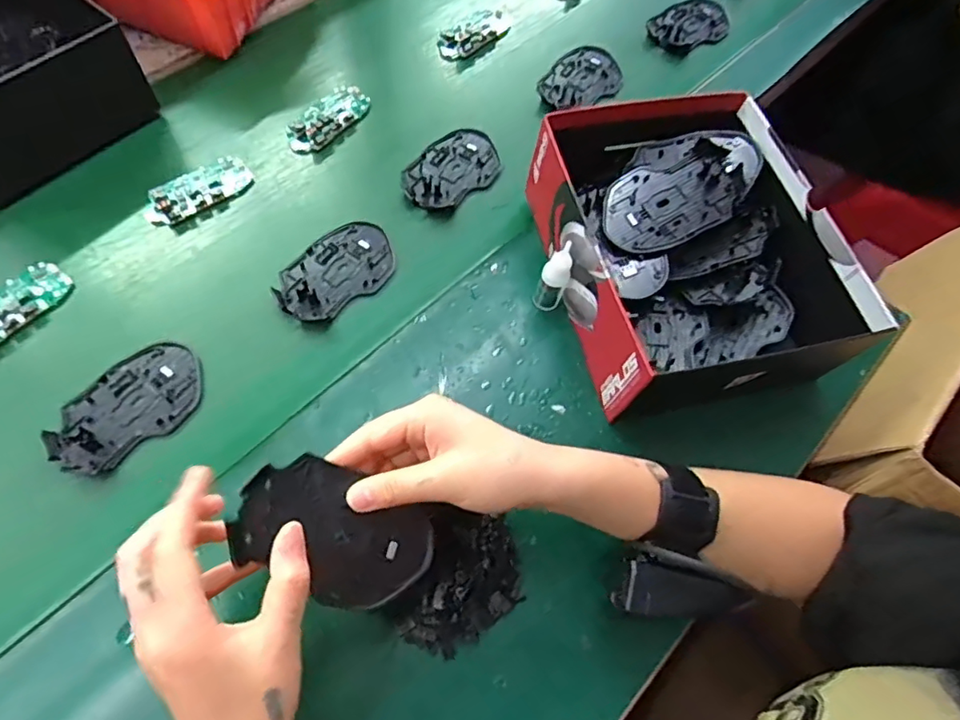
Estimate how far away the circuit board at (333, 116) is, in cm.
57.0
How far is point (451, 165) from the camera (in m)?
0.546
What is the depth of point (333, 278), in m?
0.481
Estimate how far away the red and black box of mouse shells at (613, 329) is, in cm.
46.5
